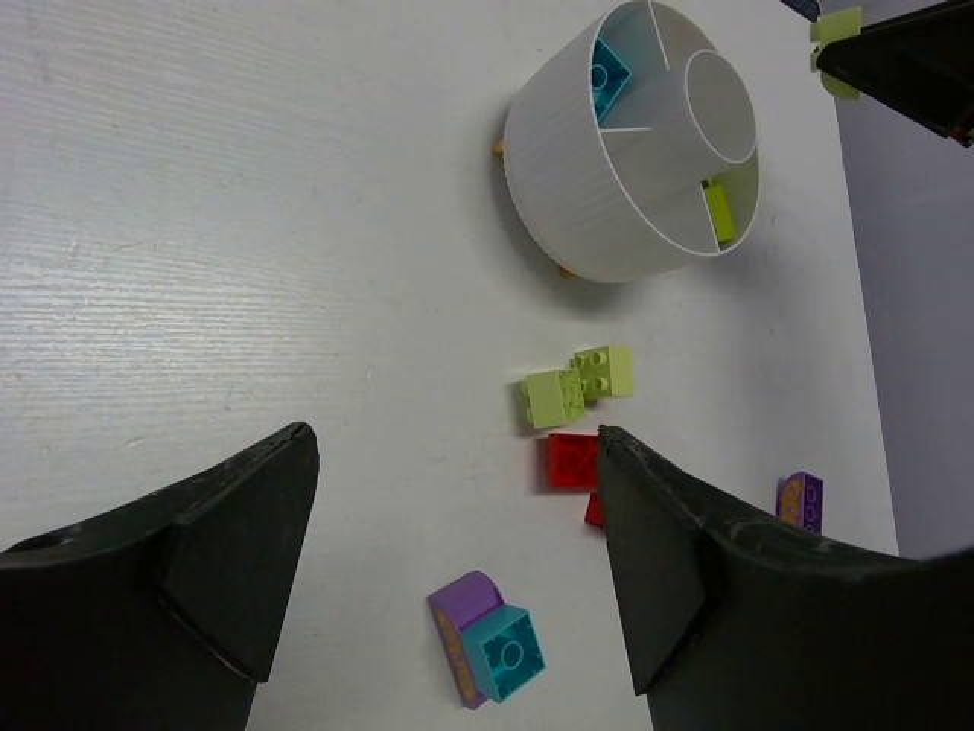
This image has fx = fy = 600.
Which way to the cyan lego seen at (609, 76) from the tool tip, left or right?
Right
How far ahead of the fingertips is the cyan lego seen at (609, 76), measured along the gripper's pointing direction?
26.6 centimetres
